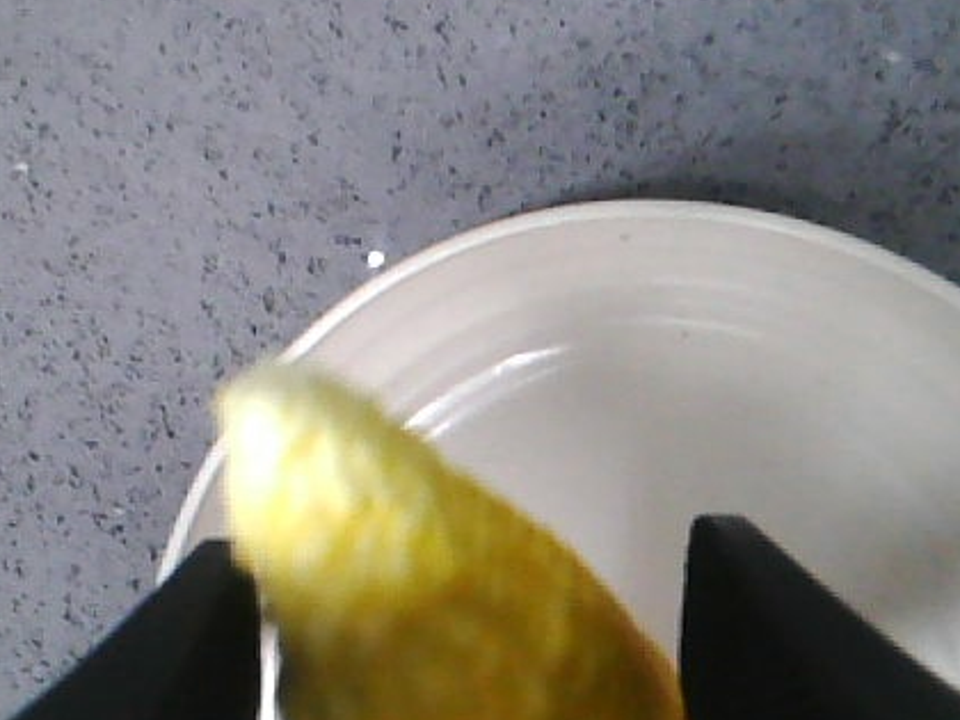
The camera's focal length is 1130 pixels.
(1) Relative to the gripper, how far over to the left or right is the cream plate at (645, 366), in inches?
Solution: Right 1.4 inches.
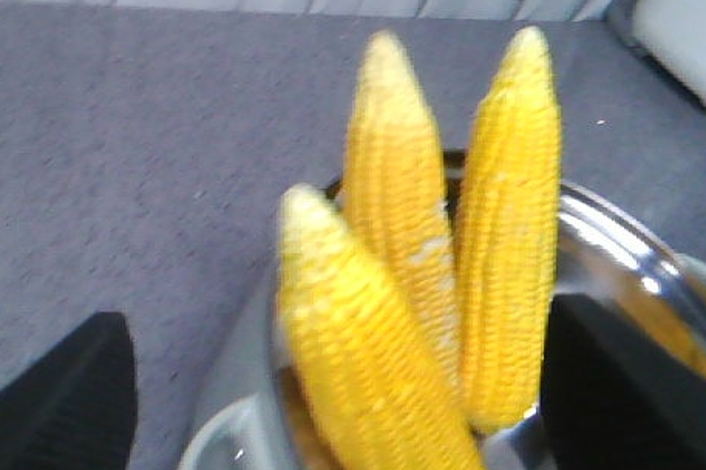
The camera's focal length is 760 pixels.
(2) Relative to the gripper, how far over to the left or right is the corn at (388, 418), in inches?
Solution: Right 0.7 inches.
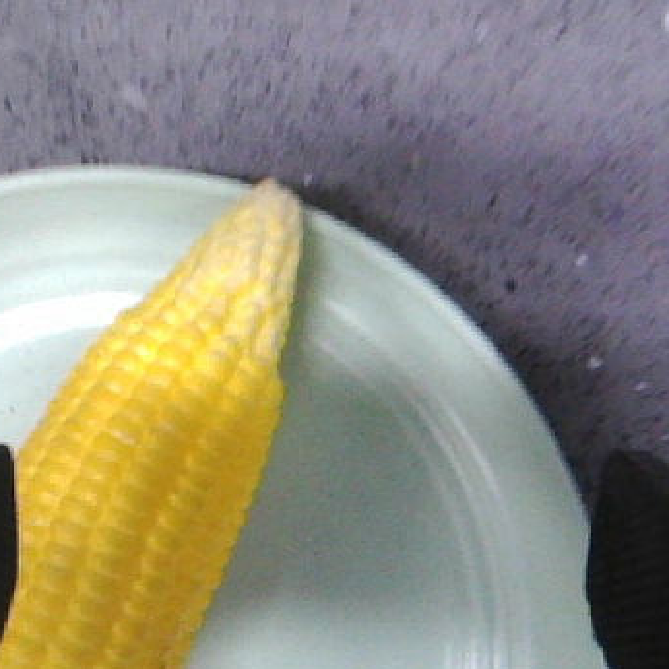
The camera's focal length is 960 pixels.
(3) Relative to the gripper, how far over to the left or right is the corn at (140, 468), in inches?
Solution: Left 1.2 inches.
